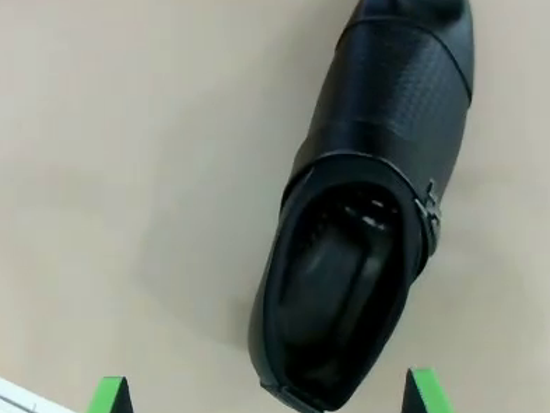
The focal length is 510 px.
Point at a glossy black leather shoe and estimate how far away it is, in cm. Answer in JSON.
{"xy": [377, 156], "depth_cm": 21.5}
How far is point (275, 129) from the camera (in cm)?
31.0
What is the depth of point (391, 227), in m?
0.228
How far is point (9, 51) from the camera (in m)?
0.320
